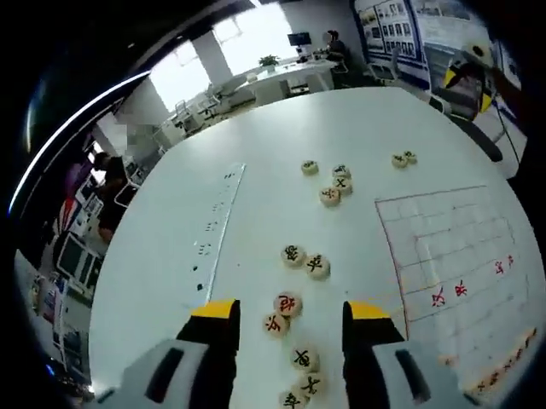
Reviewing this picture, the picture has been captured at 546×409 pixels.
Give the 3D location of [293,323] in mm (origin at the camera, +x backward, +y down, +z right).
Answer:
(-164, 105, 7)

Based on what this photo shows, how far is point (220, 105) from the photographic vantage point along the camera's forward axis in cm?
342.2

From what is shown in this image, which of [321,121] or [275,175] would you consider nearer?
[275,175]

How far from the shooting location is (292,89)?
3213 mm

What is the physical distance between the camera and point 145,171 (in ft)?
6.283

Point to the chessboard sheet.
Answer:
(461,256)

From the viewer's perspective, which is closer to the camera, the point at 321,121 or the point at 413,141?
the point at 413,141

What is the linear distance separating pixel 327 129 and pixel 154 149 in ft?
8.505

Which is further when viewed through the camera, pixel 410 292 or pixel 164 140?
pixel 164 140

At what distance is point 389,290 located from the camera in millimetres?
151

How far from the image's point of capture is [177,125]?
10.385 feet

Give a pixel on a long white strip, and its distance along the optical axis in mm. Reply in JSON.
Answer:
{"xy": [217, 227], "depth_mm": 278}

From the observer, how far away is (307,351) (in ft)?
0.441

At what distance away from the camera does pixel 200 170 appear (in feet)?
1.408

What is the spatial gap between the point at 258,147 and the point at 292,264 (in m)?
0.308

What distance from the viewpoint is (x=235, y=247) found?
24.4cm

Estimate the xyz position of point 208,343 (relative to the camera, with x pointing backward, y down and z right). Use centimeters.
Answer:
(-6.1, 5.5, -3.5)

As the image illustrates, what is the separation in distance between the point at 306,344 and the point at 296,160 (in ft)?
0.957

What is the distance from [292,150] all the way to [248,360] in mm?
359
